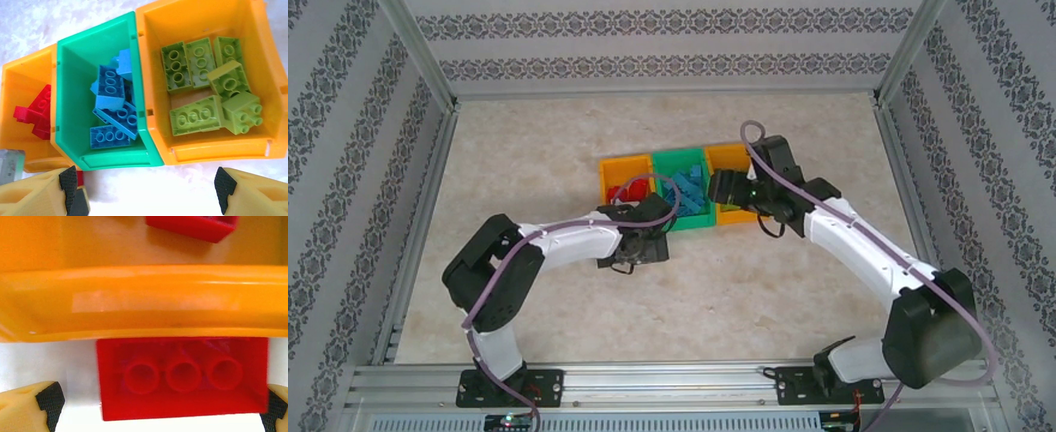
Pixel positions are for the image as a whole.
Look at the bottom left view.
need to line up on the red lego @ (x=181, y=375), how much each way
0.9 centimeters right and 1.6 centimeters up, then it's aligned.
Give me the depth of the red lego @ (x=181, y=375).
8.0 centimeters or so.
